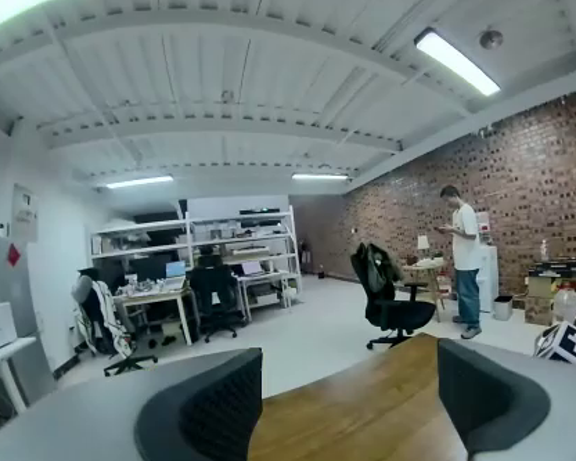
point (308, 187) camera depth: 4.8 m
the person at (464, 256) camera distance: 1.5 m
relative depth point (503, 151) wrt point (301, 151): -2.1 m
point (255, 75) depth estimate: 1.9 m
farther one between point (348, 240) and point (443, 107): Point (348, 240)
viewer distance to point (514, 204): 1.5 m
